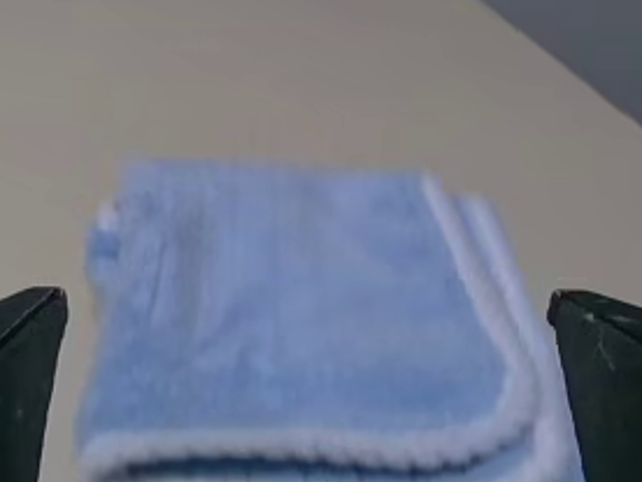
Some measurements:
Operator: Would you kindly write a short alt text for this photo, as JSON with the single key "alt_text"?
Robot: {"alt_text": "A folded light blue cloth with white edging on a plain beige surface, seen between two dark gripper fingers."}
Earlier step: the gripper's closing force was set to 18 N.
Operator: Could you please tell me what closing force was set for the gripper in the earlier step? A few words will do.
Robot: 18 N
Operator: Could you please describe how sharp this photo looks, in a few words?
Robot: Blurry and soft
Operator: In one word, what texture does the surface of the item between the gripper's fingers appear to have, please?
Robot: Fuzzy
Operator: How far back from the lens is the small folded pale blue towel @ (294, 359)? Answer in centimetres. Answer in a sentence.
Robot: It's 22.6 centimetres away.
